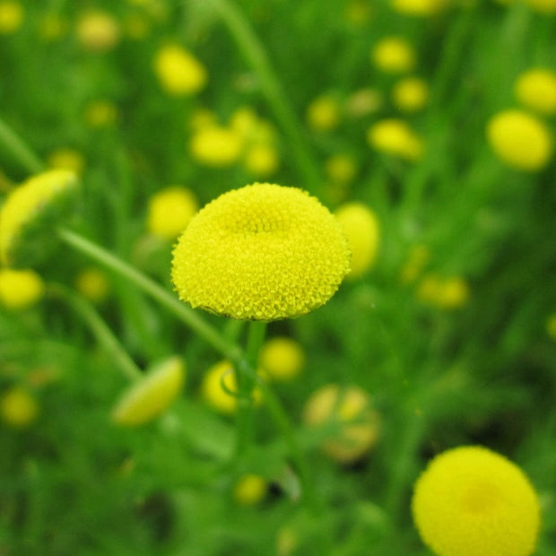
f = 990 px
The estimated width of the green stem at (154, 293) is 0.1 centimeters.
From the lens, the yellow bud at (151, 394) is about 7.3 centimeters away.
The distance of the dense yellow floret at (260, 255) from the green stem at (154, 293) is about 1.6 centimeters.
